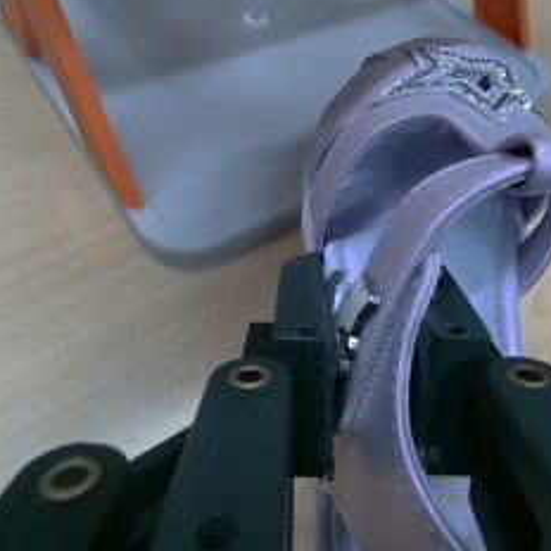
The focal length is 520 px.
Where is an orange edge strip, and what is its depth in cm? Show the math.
Pixel: (492, 10)
Edge pixels: (476, 15), (526, 15)
Apparent size = 526 − 476 = 50 px
True size ≈ 3.0 cm
Distance = focal length × true size ÷ apparent size = 520 × 3.0 ÷ 50 = 31.2 cm
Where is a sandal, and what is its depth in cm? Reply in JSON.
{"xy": [426, 195], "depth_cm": 8.5}
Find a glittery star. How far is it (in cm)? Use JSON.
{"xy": [461, 74], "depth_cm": 13.3}
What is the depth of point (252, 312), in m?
0.191
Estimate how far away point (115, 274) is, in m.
0.193
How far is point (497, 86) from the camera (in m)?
0.128
